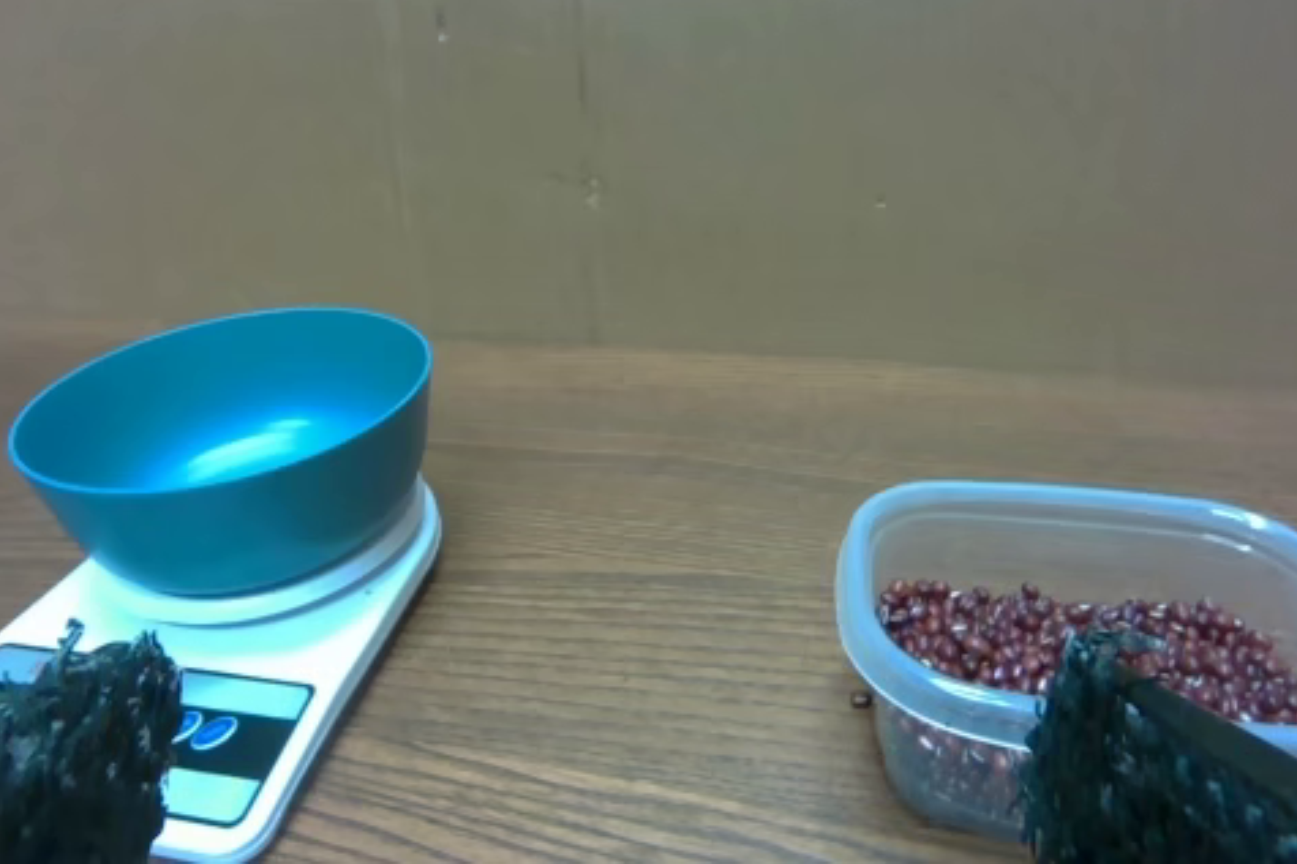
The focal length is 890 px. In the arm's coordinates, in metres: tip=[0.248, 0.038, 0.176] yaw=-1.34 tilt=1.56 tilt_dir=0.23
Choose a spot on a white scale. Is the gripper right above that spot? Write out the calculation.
White scale: at (276, 650)
Going straight down, the gripper lands: below the image
Gap right in the image ~ -0.137 m
Gap up in the image ~ 0.189 m
Image right, in the arm's axes = (cos(yaw), sin(yaw)) = (cos(-1.34), sin(-1.34)) = (0.229, -0.973)
Image up, in the arm's axes = (-sin(yaw), cos(yaw)) = (0.973, 0.229)
Move = gap right * image right + gap up * image up = -0.137 * (0.229, -0.973) + 0.189 * (0.973, 0.229) = (0.153, 0.177) m
Goal = tip + move = (0.248, 0.038) + (0.153, 0.177) = (0.401, 0.215) m
Length of the move = sqrt(0.153**2 + 0.177**2) = 0.234 m
Lined up (within 0.02 m)? 0.234 >= 0.02, so no
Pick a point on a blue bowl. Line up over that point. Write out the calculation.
Blue bowl: at (222, 451)
Going straight down, the gripper lands: below the image
Gap right in the image ~ -0.203 m
Gap up in the image ~ 0.307 m
Image right, in the arm's axes = (cos(yaw), sin(yaw)) = (cos(-1.34), sin(-1.34)) = (0.229, -0.973)
Image up, in the arm's axes = (-sin(yaw), cos(yaw)) = (0.973, 0.229)
Move = gap right * image right + gap up * image up = -0.203 * (0.229, -0.973) + 0.307 * (0.973, 0.229) = (0.252, 0.268) m
Goal = tip + move = (0.248, 0.038) + (0.252, 0.268) = (0.500, 0.306) m
Length of the move = sqrt(0.252**2 + 0.268**2) = 0.368 m
Lined up to begin with (within 0.02 m)? 0.368 >= 0.02, so no
